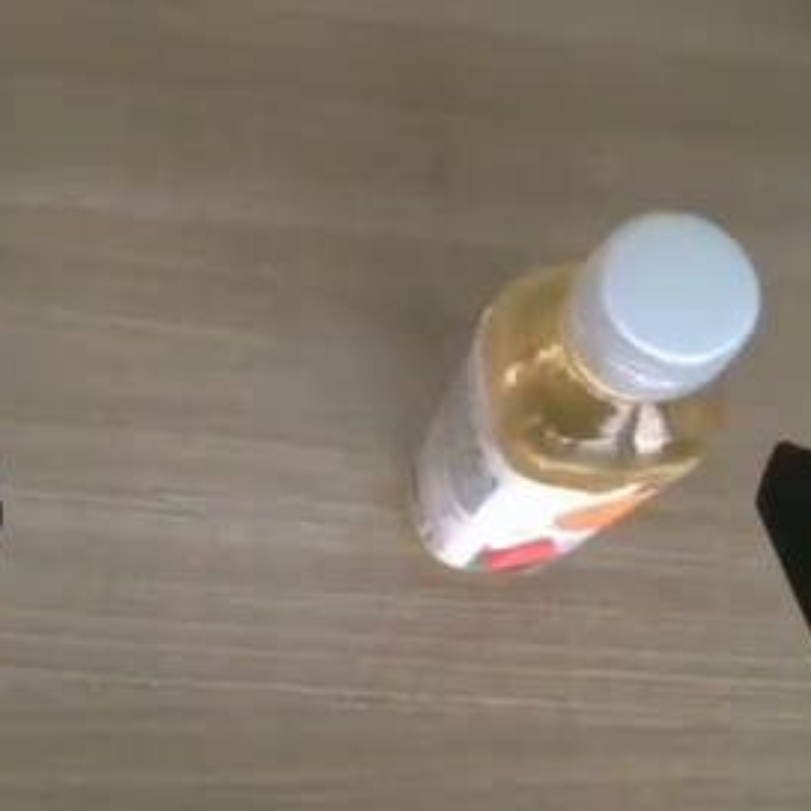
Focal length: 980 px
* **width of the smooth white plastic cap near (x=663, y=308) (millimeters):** 41
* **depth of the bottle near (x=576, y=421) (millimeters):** 241
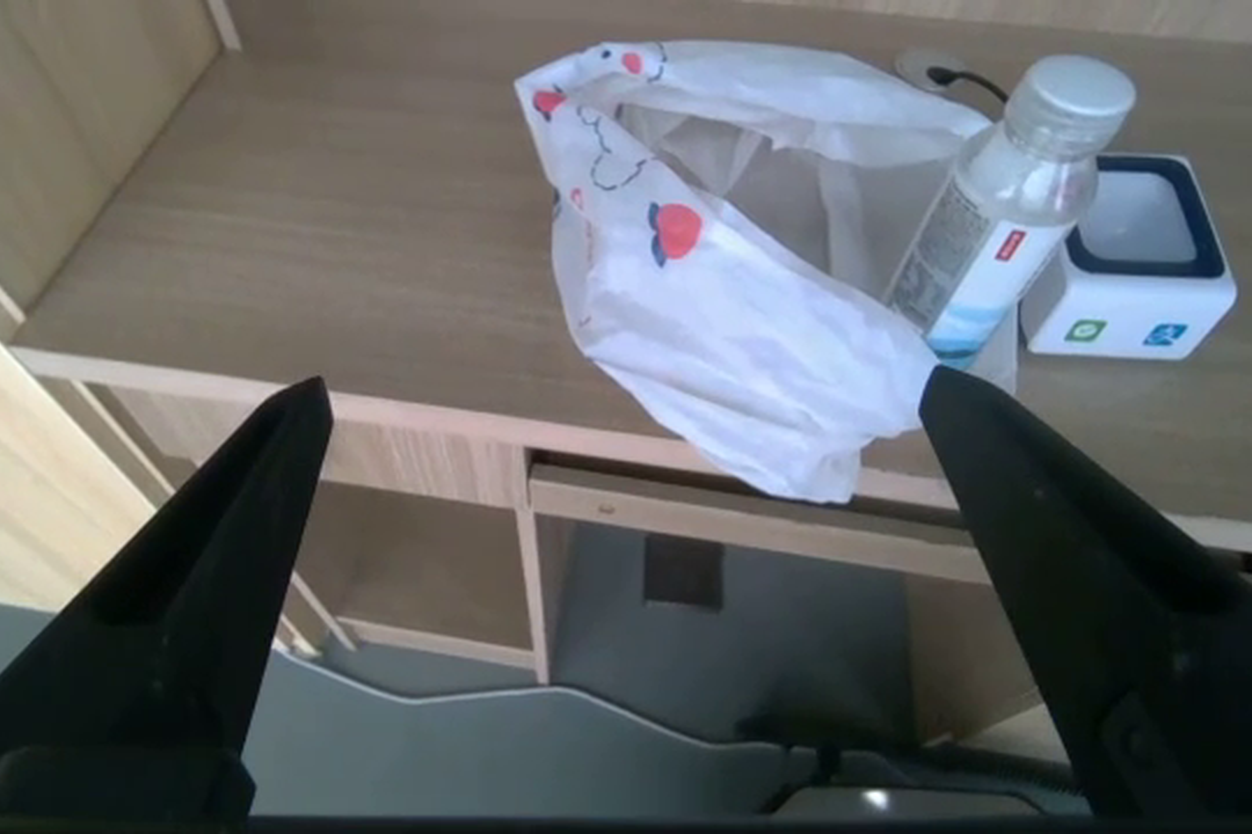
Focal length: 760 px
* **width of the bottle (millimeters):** 54
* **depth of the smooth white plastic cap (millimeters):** 281
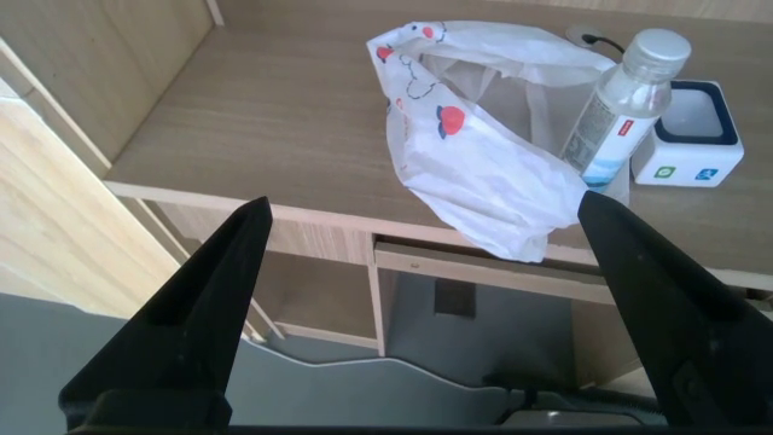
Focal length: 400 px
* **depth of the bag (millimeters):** 535
